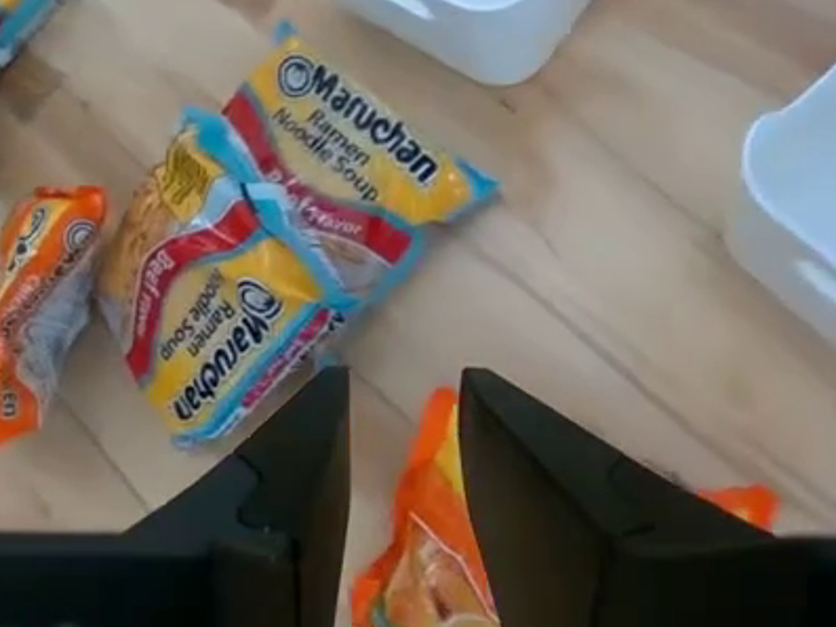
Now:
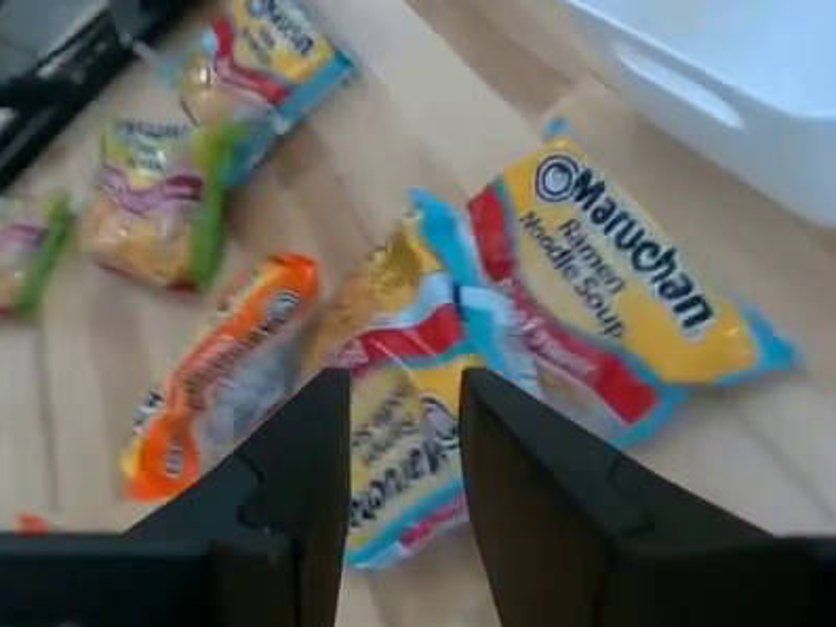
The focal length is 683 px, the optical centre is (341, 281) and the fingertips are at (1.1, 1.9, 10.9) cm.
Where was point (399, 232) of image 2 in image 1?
[178, 147]
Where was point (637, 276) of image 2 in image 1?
[377, 149]
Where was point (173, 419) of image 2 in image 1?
out of view
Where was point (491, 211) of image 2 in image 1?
[247, 113]
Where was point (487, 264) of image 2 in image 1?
[258, 160]
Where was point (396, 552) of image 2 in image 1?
[239, 415]
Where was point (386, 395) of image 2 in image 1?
[201, 290]
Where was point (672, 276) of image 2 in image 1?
[404, 143]
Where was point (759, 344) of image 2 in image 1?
[469, 182]
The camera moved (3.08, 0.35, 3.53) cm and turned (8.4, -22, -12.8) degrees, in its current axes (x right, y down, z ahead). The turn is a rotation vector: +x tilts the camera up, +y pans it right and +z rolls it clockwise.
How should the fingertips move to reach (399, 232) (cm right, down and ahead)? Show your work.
In image 1: (178, 147)
Lens distortion: small
With the camera's turn undone = (178, 147) rotated by (-8.4, 22, 12.8) degrees = (465, 247)
Disparity in x = 465 - 399 = 66 px
Pixels from centre = 465 - 341 = 124 px
Depth = (focal length * move right - pixels from centre * move ahead) / disparity = (683 * 3.08 - 124 * 3.53) / 66 = (2103.64 - 437.72) / 66 = 1665.92 / 66 = 25.2 cm
Right of the camera = (x - centre x) * depth / focal length = (399 - 341) * 25.2 / 683 = 2.1 cm
Down from the camera = (y - centre y) * depth / focal length = (232 - 281) * 25.2 / 683 = -1.8 cm
From the fingertips = (right, down, depth) - fingertips = (2.1, -1.8, 25.2) - (1.1, 1.9, 10.9) = (1.0, -3.7, 14.3) cm
Would closing now pinch that exact spot? no
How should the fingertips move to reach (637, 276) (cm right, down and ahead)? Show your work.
In image 1: (377, 149)
Lens distortion: small
With the camera's turn undone = (377, 149) rotated by (-8.4, 22, 12.8) degrees = (676, 286)
Disparity in x = 676 - 637 = 39 px
Pixels from centre = 676 - 341 = 335 px
Depth = (focal length * move right - pixels from centre * move ahead) / disparity = (683 * 3.08 - 335 * 3.53) / 39 = (2103.64 - 1182.55) / 39 = 921.09 / 39 = 23.6 cm
Right of the camera = (x - centre x) * depth / focal length = (637 - 341) * 23.6 / 683 = 10.2 cm
Down from the camera = (y - centre y) * depth / focal length = (276 - 281) * 23.6 / 683 = -0.2 cm
From the fingertips = (right, down, depth) - fingertips = (10.2, -0.2, 23.6) - (1.1, 1.9, 10.9) = (9.1, -2.1, 12.7) cm
Would closing now pinch that exact spot? no
